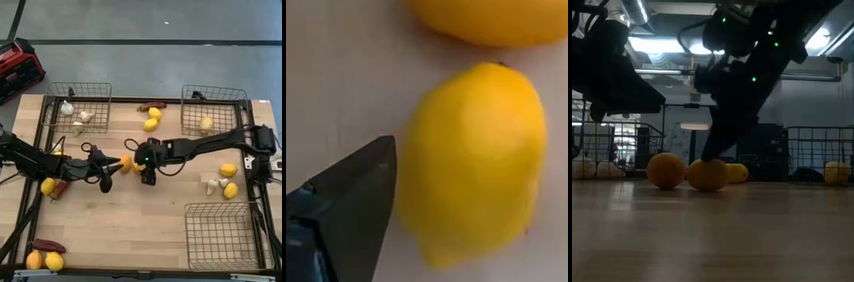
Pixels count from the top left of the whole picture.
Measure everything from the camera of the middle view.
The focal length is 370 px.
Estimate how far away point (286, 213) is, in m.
0.063
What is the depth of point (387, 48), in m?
0.159
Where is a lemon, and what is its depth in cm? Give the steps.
Position in the image: (471, 163)
Endpoints: (472, 66), (472, 258)
Apparent size = 258 - 66 = 192 px
True size ≈ 6.2 cm
Distance from the camera = focal length · true size / apparent size = 370 · 6.2 / 192 = 11.9 cm
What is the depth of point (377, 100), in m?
0.154
